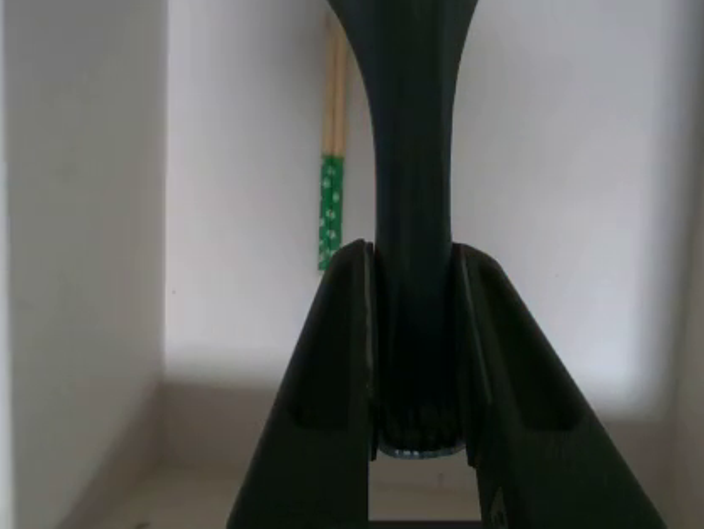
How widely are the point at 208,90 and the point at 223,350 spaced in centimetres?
15.9

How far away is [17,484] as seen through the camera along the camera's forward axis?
234 millimetres

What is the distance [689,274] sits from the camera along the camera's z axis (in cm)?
29.6

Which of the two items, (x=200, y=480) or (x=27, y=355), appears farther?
(x=200, y=480)

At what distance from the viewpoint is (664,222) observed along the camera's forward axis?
30.4cm

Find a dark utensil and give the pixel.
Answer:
(414, 174)

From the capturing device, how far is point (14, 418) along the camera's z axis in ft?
0.757

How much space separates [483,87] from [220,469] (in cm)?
28.0

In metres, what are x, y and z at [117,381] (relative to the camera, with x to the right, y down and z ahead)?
(-0.128, 0.064, 0.305)

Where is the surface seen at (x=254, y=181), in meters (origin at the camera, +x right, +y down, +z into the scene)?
(-0.059, -0.050, 0.337)

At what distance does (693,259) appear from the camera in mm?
295

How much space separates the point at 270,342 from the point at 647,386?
22.6cm

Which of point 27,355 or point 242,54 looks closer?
point 27,355

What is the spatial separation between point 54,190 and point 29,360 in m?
0.076

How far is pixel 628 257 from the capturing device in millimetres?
309

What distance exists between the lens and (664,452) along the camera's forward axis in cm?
30.7

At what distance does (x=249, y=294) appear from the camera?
13.59 inches
